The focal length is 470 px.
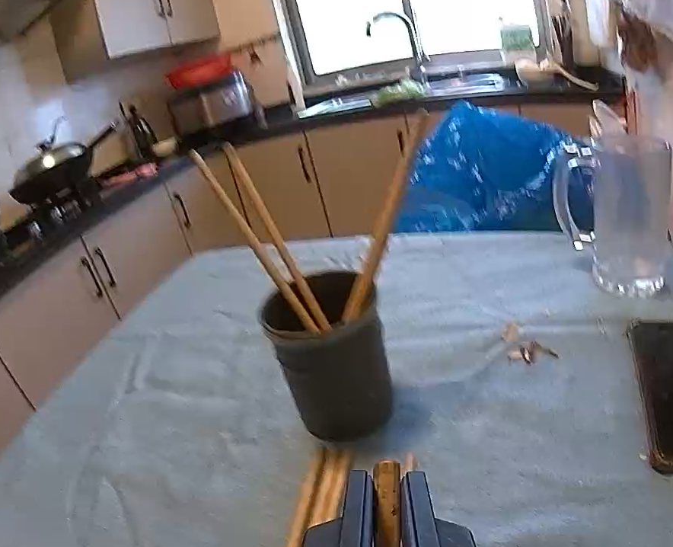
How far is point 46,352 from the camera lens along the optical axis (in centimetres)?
104.2

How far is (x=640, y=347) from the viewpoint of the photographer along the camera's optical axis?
0.320 metres

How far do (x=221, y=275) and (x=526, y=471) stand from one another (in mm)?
503

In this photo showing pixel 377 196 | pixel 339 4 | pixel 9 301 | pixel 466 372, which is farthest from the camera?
pixel 339 4

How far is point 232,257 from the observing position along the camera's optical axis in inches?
27.71

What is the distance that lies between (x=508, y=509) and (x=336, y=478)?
0.378ft

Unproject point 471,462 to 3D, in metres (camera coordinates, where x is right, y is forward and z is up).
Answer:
(0.088, 0.279, -0.122)

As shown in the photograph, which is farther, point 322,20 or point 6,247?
point 322,20

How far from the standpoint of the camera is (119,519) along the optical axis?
0.972 ft

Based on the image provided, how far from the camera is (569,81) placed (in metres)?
1.267

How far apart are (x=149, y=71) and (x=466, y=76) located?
4.736 ft

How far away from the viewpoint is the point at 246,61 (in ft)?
6.898

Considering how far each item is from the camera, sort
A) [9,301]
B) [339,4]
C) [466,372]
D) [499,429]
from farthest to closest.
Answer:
[339,4] → [9,301] → [466,372] → [499,429]

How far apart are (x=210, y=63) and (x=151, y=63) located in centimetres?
34.4

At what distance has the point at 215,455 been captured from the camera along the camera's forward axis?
1.118 feet

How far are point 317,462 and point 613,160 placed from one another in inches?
14.15

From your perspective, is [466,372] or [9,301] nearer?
[466,372]

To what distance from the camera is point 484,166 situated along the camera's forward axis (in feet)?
2.644

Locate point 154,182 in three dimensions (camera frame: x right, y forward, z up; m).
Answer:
(-0.594, 1.439, 0.315)

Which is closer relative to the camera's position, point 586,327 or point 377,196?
point 586,327

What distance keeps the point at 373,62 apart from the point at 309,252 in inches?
67.38

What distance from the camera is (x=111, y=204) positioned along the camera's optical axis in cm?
127.7

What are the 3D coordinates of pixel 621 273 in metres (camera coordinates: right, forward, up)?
(0.279, 0.402, 0.011)
